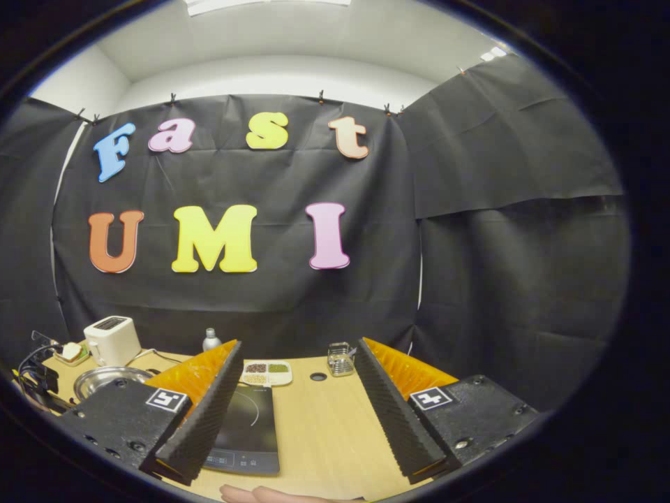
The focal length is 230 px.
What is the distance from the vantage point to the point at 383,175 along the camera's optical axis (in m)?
1.021

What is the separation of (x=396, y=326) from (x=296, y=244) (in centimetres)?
62.5

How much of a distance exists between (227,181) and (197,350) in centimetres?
85.3

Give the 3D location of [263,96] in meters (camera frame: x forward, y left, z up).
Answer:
(0.910, 0.340, 0.978)

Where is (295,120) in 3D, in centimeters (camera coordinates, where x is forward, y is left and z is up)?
(95.9, 16.8, 76.5)

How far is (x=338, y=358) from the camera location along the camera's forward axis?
25.38 inches

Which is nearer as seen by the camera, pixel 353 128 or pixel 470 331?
pixel 470 331

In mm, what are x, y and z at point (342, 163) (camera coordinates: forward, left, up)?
(988, -48, 470)

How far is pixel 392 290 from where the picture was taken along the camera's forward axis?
0.972 meters

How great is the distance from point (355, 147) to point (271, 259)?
73.7 centimetres

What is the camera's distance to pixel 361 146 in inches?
40.18

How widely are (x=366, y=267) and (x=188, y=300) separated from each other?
0.772 metres

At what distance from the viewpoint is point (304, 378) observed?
23.26 inches

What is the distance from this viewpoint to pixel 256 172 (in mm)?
883

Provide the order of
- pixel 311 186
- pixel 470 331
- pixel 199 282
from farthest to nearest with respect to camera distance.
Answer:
pixel 311 186
pixel 199 282
pixel 470 331

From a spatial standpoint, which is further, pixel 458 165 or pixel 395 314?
pixel 395 314

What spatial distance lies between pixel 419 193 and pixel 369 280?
0.526 m

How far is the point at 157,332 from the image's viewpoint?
676 millimetres

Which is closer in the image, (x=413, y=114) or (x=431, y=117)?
(x=431, y=117)

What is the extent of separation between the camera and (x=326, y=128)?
3.259 ft

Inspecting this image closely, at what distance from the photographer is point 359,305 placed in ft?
3.098

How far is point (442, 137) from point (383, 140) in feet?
1.099

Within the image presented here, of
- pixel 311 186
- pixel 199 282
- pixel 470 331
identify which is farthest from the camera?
pixel 311 186
